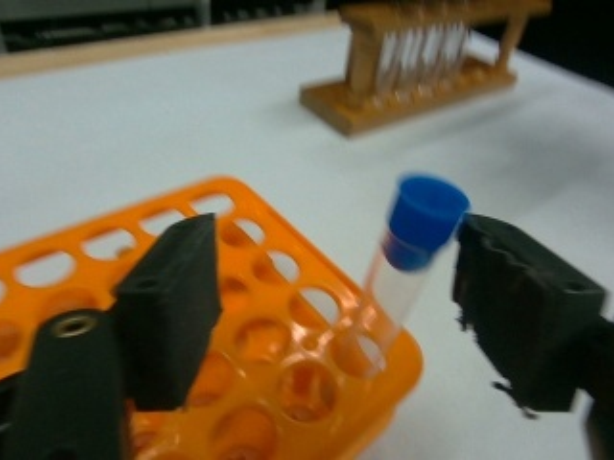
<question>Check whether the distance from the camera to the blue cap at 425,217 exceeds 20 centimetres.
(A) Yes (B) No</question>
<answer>B</answer>
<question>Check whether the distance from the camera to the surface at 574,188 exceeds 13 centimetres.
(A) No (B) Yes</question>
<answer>B</answer>
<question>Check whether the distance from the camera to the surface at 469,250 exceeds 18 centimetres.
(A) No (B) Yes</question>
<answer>A</answer>
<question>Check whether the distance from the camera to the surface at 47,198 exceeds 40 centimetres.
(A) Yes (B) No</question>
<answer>B</answer>
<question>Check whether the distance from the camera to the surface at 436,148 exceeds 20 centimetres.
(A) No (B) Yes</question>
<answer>B</answer>
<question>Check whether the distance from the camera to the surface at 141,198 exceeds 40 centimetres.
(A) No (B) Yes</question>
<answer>A</answer>
